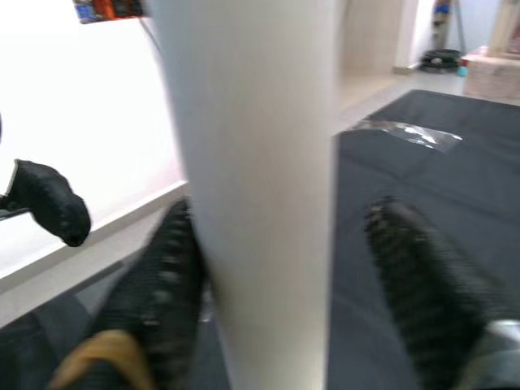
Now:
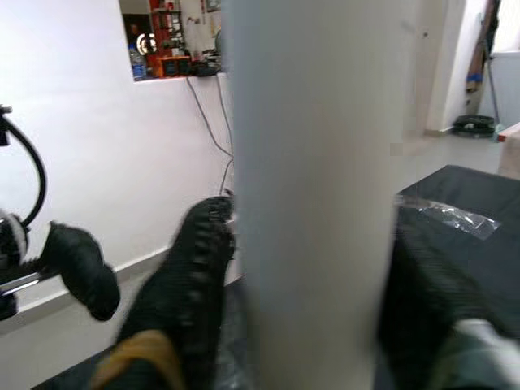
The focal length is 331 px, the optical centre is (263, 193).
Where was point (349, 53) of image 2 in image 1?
out of view
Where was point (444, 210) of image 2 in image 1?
[407, 129]
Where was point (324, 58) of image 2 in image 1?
out of view
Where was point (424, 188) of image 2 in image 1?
[390, 112]
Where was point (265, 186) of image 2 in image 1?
moved
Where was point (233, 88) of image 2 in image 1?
moved
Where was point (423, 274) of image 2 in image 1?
on the gripper
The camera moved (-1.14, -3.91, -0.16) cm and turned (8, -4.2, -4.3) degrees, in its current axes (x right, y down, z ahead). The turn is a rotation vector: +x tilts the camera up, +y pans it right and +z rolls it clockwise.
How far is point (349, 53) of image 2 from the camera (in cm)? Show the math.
Same point in image 1: out of view, so can't triangulate
Estimated depth: about 5.5 cm
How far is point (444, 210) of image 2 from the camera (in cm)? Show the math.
Same point in image 1: (407, 129)
Lens distortion: small
Without the rotation = (407, 129) rotated by (-8, 4.2, 4.3) degrees = (437, 187)
Shift in y = 187 - 210 = -23 px
Pixels from centre = 187 - 193 = -6 px
Depth = (focal length * move down - pixels from centre * move ahead) / shift = (331 * (-3.91) - (-6) * (-0.16)) / (-23) = (-1294.21 - 0.96) / (-23) = -1295.17 / (-23) = 56.3 cm
